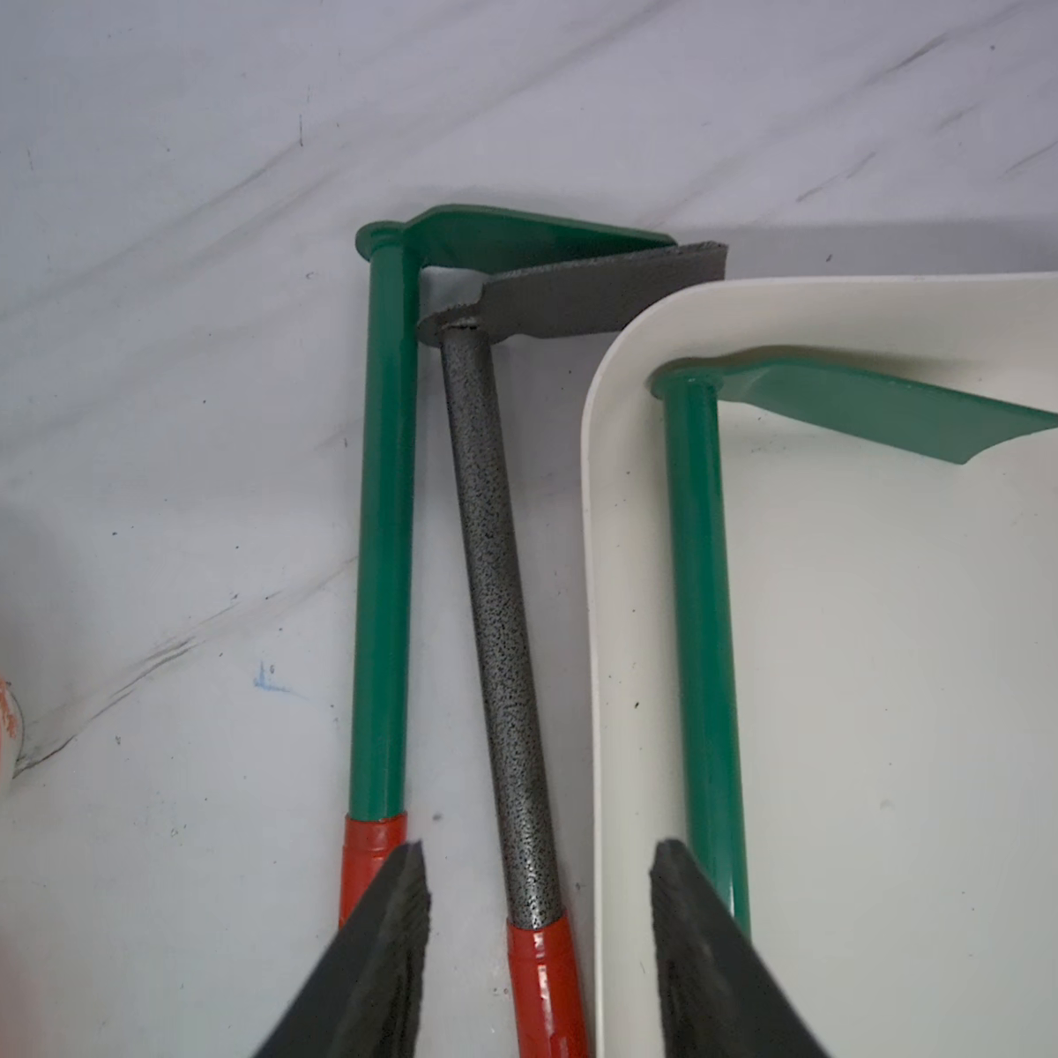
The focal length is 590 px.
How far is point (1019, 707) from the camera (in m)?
0.249
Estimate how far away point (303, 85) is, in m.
0.290
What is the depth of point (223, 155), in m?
0.287
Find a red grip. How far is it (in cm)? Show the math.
Pixel: (543, 949)
Edge pixels: (513, 994), (579, 986)
Span in pixels = √((579 - 513)² + (994 - 986)²) = 66 px
Actual span ≈ 2.5 cm
Distance = focal length · actual span / span in pixels = 590 · 2.5 / 66 = 22.3 cm
